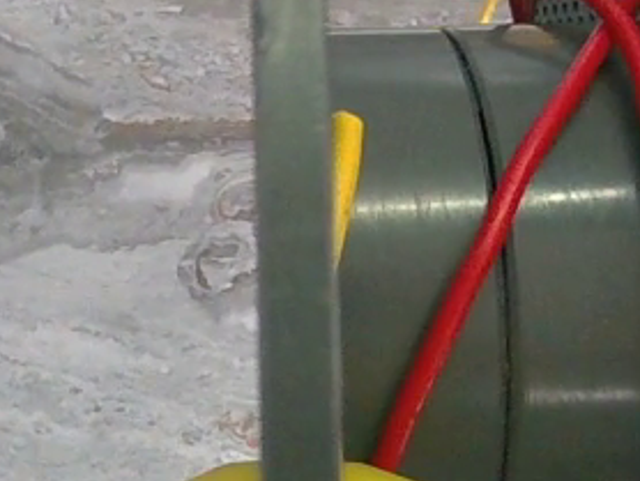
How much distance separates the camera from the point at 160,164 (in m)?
0.340

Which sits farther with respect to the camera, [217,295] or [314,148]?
[217,295]

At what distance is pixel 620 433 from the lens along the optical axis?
0.116m

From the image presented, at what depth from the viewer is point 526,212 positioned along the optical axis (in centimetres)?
11.6

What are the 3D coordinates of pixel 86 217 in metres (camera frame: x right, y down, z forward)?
(-0.087, -0.009, 0.333)

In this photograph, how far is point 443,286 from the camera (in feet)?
0.380

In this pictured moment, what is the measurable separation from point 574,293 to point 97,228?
0.812ft

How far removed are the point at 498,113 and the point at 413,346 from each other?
34 millimetres

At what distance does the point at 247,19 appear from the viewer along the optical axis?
35.1 cm

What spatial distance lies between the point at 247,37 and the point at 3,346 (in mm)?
148

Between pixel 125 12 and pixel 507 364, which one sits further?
pixel 125 12

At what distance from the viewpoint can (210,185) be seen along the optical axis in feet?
1.125

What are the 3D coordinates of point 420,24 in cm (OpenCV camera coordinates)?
(4.0, -8.8, 36.4)

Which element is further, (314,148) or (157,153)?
(157,153)

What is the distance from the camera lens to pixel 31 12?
1.103 feet

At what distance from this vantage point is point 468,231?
0.383 ft

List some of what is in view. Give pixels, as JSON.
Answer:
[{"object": "red wire", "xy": [505, 226]}]
